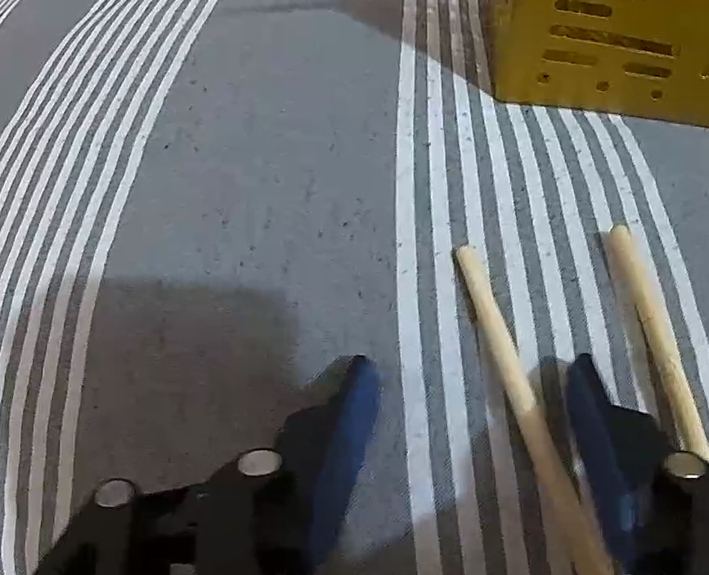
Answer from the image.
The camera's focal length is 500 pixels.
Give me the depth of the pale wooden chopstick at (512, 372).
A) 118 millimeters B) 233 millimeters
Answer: A
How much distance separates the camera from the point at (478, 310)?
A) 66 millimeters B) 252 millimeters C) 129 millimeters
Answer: C
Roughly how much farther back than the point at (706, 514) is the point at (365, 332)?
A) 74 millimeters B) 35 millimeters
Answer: A
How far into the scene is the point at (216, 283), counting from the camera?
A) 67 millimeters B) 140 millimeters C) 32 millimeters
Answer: B
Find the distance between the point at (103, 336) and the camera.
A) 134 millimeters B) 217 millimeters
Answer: A
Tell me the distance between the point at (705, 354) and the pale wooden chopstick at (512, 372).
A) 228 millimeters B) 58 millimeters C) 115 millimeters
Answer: B
